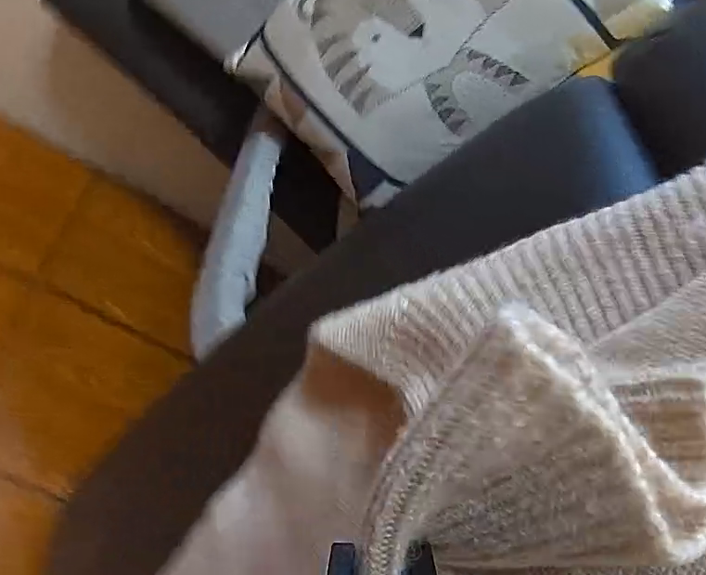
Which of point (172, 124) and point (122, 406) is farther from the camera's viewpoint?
point (172, 124)

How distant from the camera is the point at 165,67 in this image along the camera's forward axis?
2.928ft

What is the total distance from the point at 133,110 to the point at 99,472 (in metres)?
0.87

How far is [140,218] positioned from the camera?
1.30 m

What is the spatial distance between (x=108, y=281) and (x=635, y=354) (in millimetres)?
1167

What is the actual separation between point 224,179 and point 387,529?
128.3 cm

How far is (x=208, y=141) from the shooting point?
97.3cm

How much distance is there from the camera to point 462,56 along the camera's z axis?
23.49 inches

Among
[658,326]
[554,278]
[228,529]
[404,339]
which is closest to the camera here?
[658,326]

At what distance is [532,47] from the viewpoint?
1.854 ft

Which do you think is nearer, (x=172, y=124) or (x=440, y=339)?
(x=440, y=339)

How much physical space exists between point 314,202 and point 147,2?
0.46 m

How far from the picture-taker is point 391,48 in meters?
0.63

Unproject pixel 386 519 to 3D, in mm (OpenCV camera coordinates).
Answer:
(6, 43, 99)

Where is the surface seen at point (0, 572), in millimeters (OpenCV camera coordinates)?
(-570, 414, 692)

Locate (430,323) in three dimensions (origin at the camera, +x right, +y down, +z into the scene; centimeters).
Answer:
(2.6, 1.2, 18.8)

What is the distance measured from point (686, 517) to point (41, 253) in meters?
1.21

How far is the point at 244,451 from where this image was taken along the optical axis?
1.051 feet

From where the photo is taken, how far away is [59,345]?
38.93 inches

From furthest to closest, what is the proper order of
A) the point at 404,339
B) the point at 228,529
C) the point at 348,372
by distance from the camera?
the point at 228,529 → the point at 348,372 → the point at 404,339

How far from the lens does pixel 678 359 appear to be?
0.12 meters

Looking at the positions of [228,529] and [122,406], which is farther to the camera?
[122,406]

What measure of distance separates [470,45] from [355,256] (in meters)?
0.38
